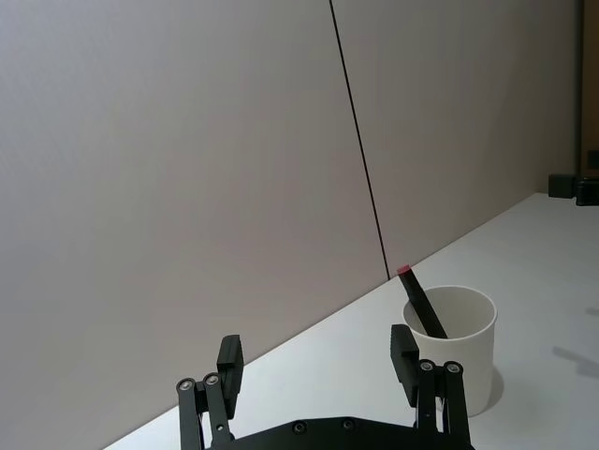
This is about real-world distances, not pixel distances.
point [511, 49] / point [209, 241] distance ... 65 centimetres
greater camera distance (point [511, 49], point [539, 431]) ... Point [511, 49]
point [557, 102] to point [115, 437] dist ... 99 centimetres
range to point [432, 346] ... 33 centimetres
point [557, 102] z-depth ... 78 centimetres
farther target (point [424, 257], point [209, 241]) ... Point [424, 257]
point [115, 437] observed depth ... 46 centimetres
